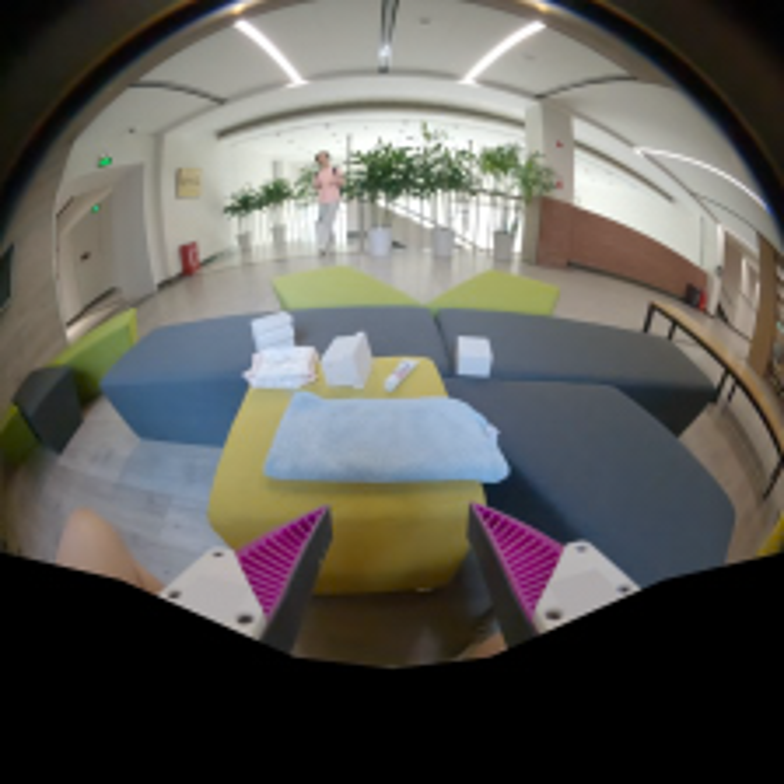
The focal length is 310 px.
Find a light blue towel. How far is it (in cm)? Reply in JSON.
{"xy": [386, 442], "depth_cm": 46.4}
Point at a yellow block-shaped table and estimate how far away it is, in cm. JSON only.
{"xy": [351, 526], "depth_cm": 39.5}
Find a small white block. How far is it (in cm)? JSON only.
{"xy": [474, 355], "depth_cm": 71.9}
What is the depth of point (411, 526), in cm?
40.3
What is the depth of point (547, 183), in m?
3.198
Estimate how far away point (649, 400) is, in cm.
76.0
